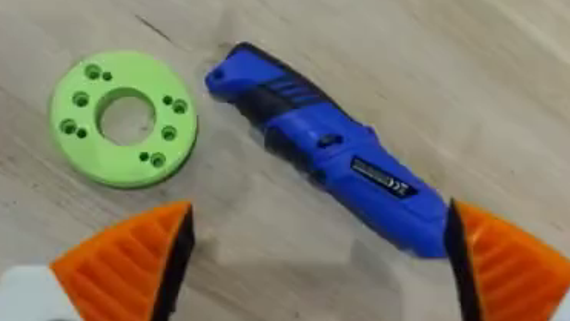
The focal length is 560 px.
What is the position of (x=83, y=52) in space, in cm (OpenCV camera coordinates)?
(-13.0, -7.0, 37.3)

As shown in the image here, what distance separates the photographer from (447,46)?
427 mm

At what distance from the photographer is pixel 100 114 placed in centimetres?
36.2

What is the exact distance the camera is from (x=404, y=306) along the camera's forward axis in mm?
392

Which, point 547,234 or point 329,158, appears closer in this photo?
point 329,158

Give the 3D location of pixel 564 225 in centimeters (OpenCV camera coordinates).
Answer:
(21.7, 5.0, 42.7)

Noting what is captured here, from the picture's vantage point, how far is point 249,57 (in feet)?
1.19

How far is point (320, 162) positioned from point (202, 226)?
0.09 meters

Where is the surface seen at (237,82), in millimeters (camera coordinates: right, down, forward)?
(-30, -49, 358)

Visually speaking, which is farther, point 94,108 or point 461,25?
point 461,25

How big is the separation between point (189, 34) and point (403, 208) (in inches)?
7.27

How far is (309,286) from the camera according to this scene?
1.248ft

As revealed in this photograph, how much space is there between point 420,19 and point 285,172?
159mm

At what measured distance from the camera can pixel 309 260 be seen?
1.257ft

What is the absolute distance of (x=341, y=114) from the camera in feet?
1.19

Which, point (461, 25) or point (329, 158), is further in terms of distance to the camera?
point (461, 25)

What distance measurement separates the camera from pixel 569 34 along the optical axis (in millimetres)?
451

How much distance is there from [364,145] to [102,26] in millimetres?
189

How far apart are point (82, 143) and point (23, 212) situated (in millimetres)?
57

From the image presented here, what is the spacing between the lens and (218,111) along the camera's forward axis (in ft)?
1.26

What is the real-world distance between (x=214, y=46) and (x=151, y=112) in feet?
0.21
